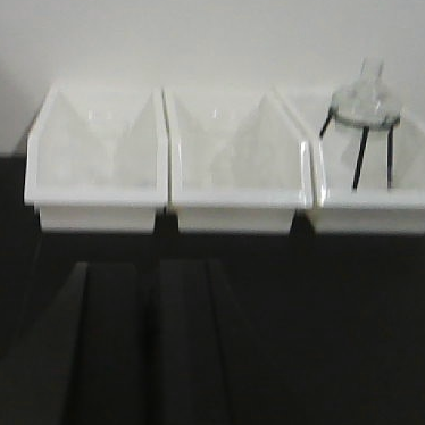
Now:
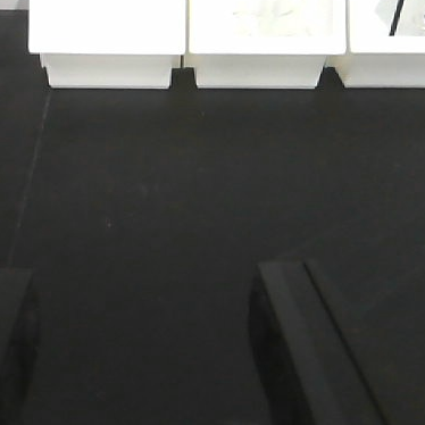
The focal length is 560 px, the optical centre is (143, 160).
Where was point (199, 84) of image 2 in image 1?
[181, 230]
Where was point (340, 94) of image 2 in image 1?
[311, 240]
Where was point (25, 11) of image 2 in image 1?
[22, 160]
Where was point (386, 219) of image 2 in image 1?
[358, 371]
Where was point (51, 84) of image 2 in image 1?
[43, 229]
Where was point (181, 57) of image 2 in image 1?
[164, 207]
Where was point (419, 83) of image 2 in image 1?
[383, 232]
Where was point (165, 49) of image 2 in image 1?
[149, 200]
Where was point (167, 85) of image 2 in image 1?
[151, 231]
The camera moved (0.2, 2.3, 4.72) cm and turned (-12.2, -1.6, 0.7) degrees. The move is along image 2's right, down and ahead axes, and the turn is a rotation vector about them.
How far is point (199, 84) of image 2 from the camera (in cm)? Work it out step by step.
Match in image 1: (181, 230)
Lens distortion: small
Without the rotation = (181, 230) rotated by (12.2, 1.6, -0.7) degrees = (197, 110)
Shift in y = 110 - 84 = 26 px
Pixels from centre = 110 - 160 = -50 px
Depth = (focal length * move down - pixels from centre * move ahead) / shift = (560 * 2.3 - (-50) * 4.72) / 26 = (1288 - (-236)) / 26 = 1524 / 26 = 58.6 cm
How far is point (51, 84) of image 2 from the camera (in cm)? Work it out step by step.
Match in image 1: (43, 229)
Lens distortion: small
Without the rotation = (43, 229) rotated by (12.2, 1.6, -0.7) degrees = (60, 110)
Shift in y = 110 - 84 = 26 px
Pixels from centre = 110 - 160 = -50 px
Depth = (focal length * move down - pixels from centre * move ahead) / shift = (560 * 2.3 - (-50) * 4.72) / 26 = (1288 - (-236)) / 26 = 1524 / 26 = 58.6 cm
